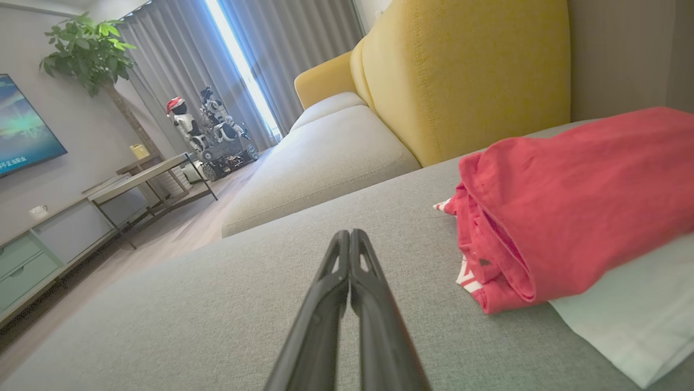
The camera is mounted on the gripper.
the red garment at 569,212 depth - 17.2 centimetres
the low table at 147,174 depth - 196.0 centimetres
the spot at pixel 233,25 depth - 310.3 centimetres
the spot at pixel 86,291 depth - 165.5 centimetres
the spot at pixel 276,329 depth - 24.5 centimetres
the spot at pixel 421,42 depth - 48.0 centimetres
